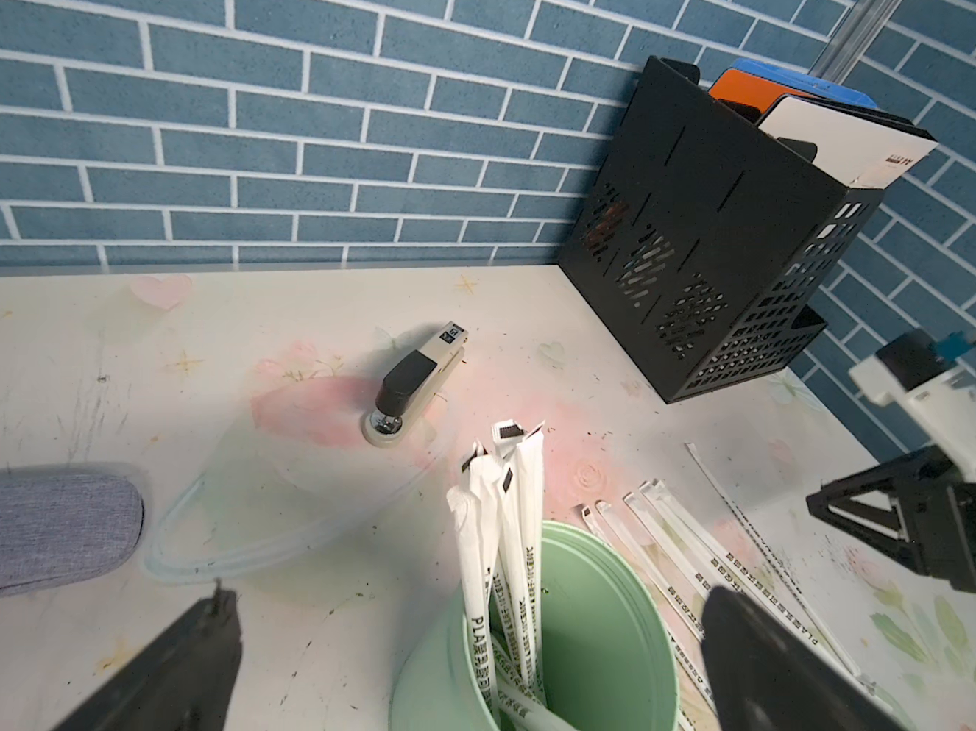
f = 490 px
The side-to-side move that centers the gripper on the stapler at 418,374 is 4.4 cm to the left.
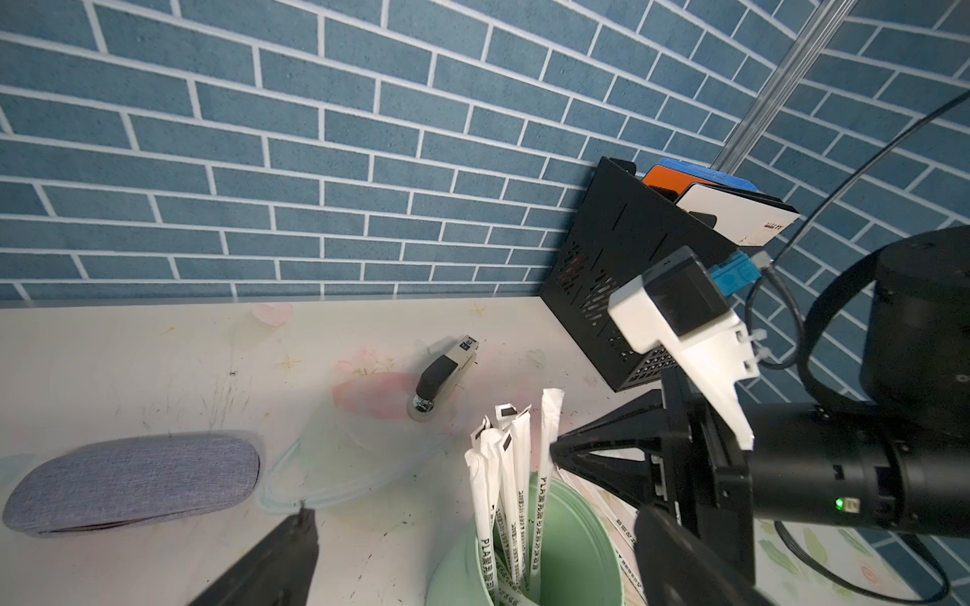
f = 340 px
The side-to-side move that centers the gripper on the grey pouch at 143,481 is 28.6 cm to the left.
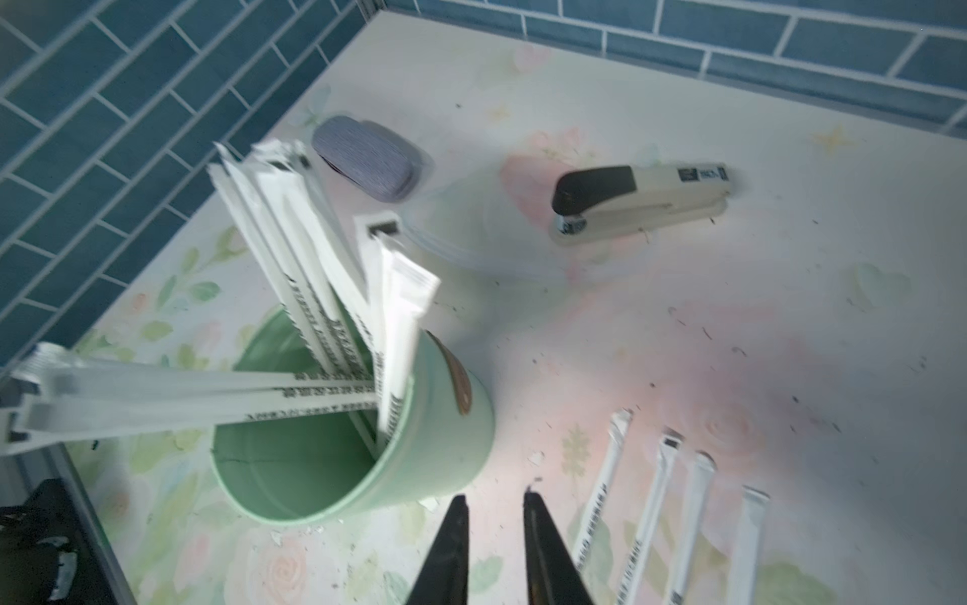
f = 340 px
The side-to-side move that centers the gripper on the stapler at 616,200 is 10.6 cm to the right.
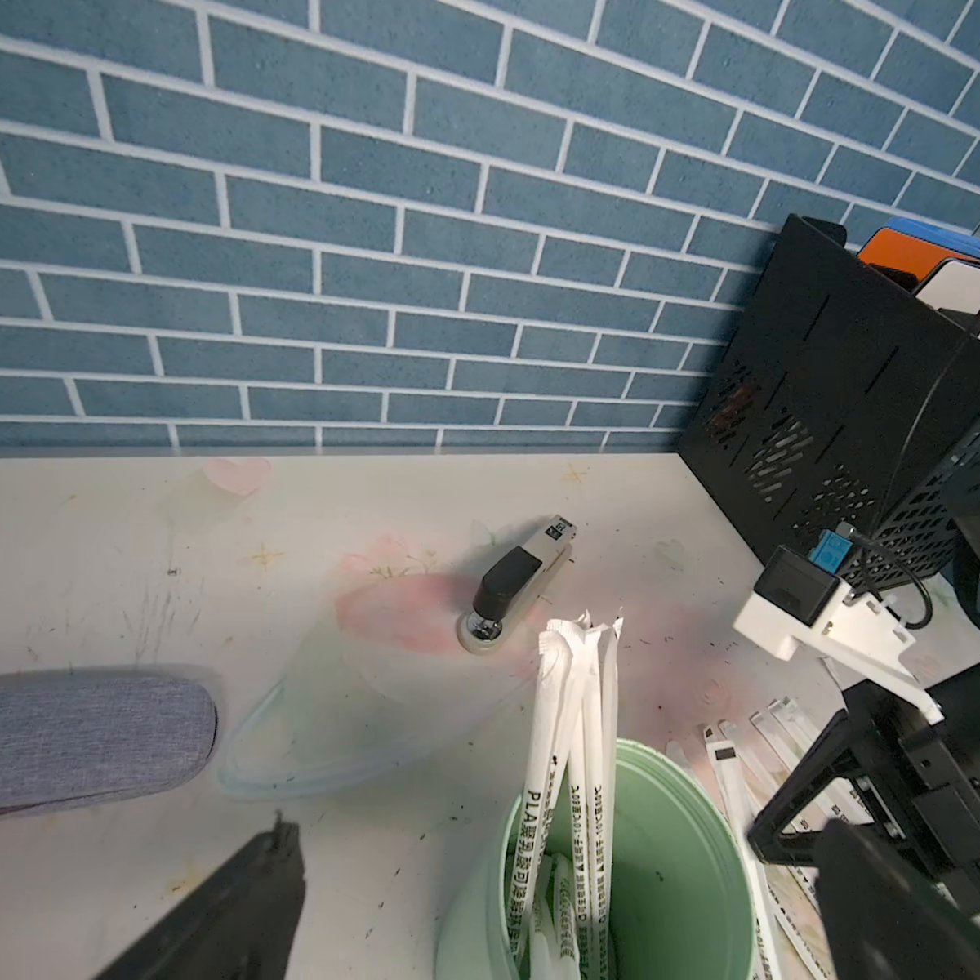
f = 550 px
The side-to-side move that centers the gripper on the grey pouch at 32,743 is 26.8 cm to the left.
